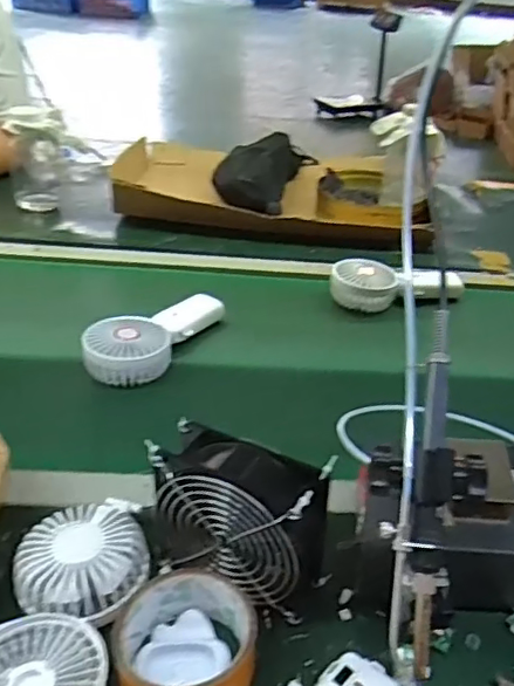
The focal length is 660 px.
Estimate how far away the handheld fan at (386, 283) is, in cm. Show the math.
Endpoints: (328, 279), (459, 298)
True size ≈ 17.6 cm
Size in the image = √((459 - 328)² + (298 - 279)²) = 132 px
Depth = focal length × true size / size in the image = 660 × 17.6 / 132 = 88.0 cm
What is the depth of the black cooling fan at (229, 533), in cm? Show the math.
Endpoints: (146, 440), (298, 622)
True size ≈ 17.0 cm
Size in the image = √((298 - 146)² + (622 - 440)²) = 237 px
Depth = focal length × true size / size in the image = 660 × 17.0 / 237 = 47.3 cm
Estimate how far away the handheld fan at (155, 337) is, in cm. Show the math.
Endpoints: (81, 351), (225, 313)
True size ≈ 16.8 cm
Size in the image = √((225 - 81)² + (351 - 313)²) = 149 px
Depth = focal length × true size / size in the image = 660 × 16.8 / 149 = 74.4 cm
